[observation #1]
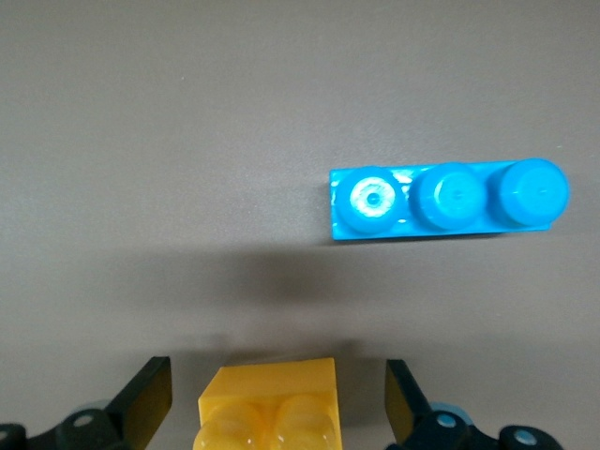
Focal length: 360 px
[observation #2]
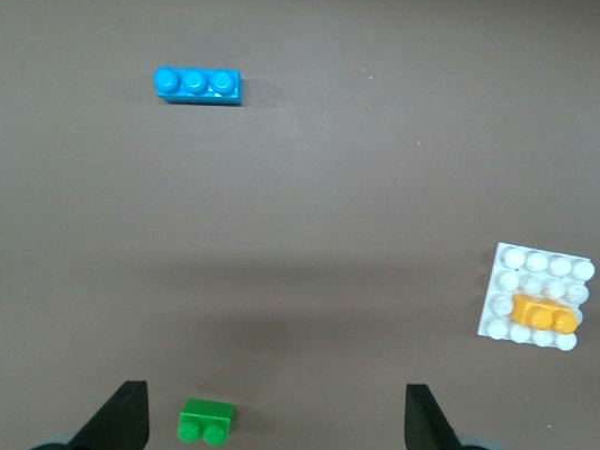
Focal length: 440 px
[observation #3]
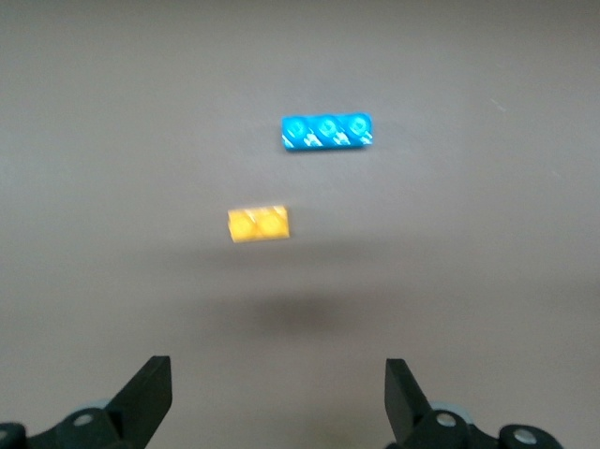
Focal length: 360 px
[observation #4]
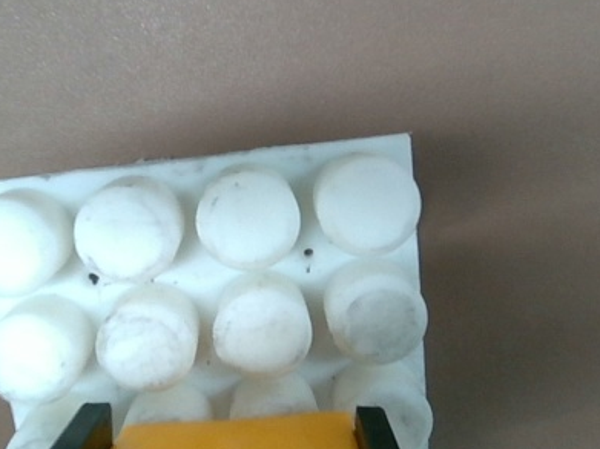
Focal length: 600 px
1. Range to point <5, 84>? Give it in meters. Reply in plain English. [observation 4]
0.163 meters or so.
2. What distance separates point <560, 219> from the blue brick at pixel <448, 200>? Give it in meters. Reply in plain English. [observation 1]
About 0.099 meters apart.
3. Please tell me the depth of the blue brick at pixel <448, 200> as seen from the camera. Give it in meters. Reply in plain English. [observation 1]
0.142 meters, roughly.
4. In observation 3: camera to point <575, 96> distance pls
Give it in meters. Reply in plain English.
It's 0.417 meters away.
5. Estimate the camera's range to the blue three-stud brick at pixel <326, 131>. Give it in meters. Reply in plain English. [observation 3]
The blue three-stud brick at pixel <326, 131> sits about 0.378 meters away.
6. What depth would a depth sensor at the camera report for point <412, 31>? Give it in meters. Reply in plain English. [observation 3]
Depth: 0.412 meters.
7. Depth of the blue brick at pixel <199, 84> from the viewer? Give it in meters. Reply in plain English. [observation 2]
Approximately 0.494 meters.
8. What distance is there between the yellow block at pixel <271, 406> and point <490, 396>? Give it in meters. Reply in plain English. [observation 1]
0.121 meters or so.
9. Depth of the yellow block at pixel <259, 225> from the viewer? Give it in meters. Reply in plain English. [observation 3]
I'd estimate 0.404 meters.
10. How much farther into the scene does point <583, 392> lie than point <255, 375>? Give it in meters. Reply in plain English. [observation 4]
0.047 meters.
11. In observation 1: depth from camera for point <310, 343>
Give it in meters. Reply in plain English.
Somewhere near 0.202 meters.
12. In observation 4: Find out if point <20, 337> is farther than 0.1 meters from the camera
yes
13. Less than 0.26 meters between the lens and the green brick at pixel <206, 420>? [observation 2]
no
